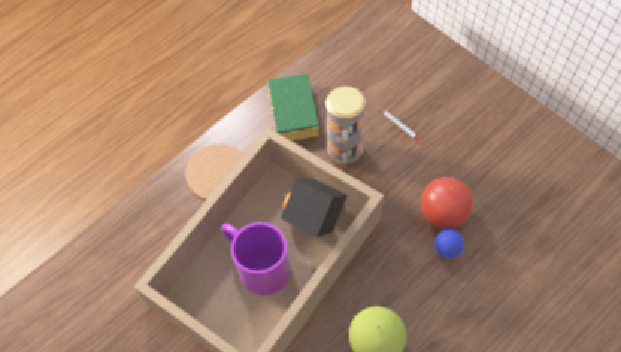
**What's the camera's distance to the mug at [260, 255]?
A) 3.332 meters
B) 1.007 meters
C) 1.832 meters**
B

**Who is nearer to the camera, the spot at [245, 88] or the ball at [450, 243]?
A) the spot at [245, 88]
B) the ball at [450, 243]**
B

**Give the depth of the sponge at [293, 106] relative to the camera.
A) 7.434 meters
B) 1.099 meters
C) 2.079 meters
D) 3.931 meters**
B

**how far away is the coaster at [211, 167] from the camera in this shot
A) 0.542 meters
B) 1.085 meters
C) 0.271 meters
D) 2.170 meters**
B

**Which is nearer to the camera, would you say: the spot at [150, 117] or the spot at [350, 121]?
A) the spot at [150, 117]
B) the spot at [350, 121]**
B

